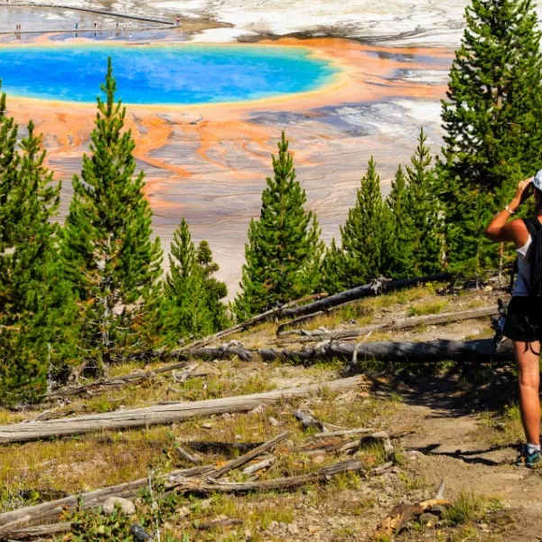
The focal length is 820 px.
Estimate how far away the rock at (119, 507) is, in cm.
810.9
